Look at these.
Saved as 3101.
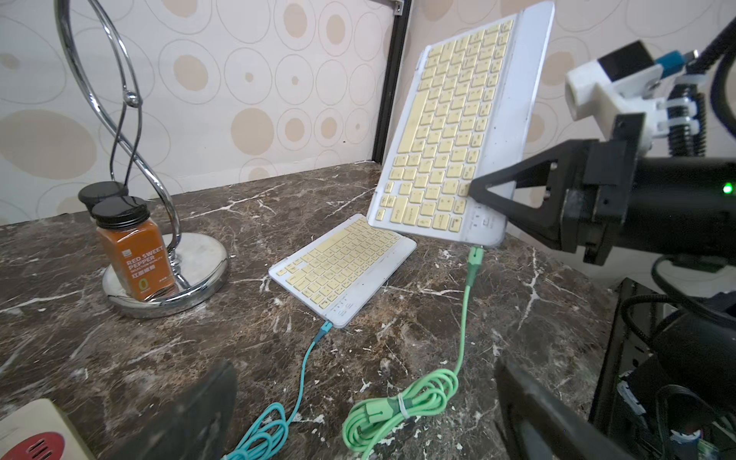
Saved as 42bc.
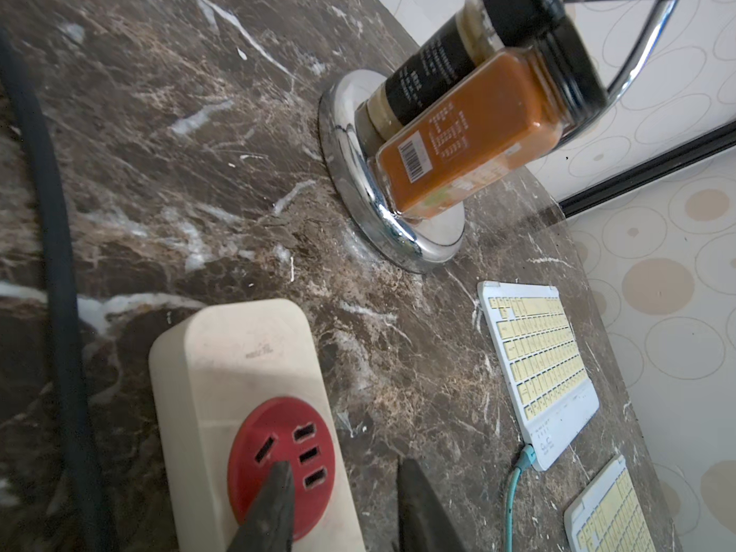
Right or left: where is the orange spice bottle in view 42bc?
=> right
